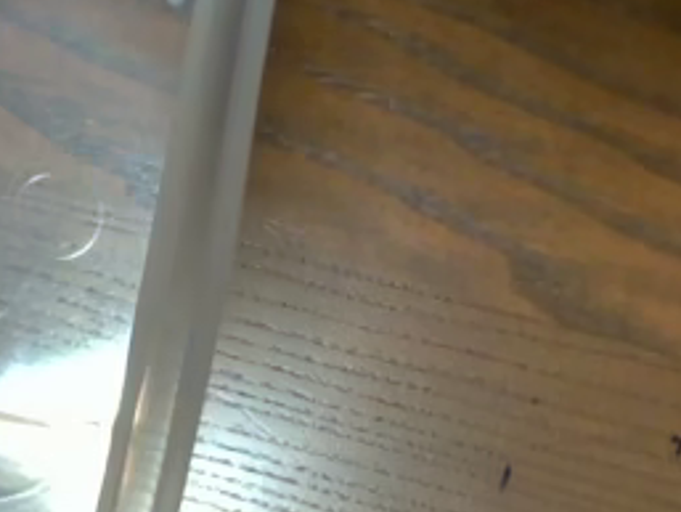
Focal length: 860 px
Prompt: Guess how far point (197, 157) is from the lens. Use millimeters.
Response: 172 mm

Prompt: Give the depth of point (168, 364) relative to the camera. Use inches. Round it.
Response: 7 in

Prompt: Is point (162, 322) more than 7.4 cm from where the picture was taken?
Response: yes

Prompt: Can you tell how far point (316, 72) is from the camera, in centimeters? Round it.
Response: 17 cm

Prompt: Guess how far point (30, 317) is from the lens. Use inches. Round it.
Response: 7 in

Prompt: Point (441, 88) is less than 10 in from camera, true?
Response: yes

